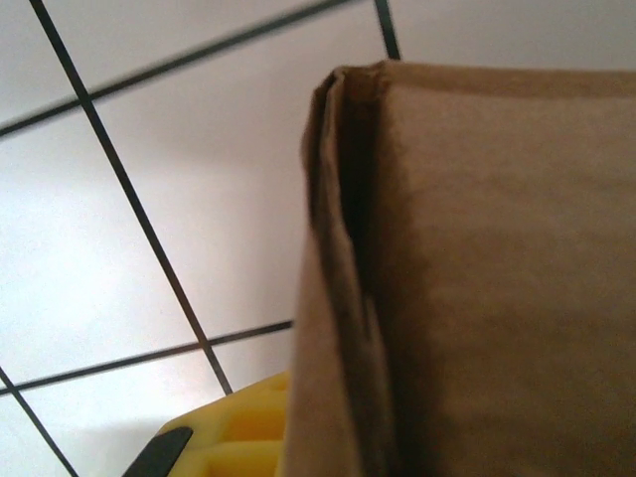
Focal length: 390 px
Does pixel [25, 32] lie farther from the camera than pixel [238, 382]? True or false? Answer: False
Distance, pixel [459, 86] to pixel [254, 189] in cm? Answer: 7.3 centimetres
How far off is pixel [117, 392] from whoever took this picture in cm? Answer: 17.6 centimetres
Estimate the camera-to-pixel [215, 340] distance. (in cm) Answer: 16.1 centimetres
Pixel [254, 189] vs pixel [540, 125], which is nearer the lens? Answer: Pixel [540, 125]
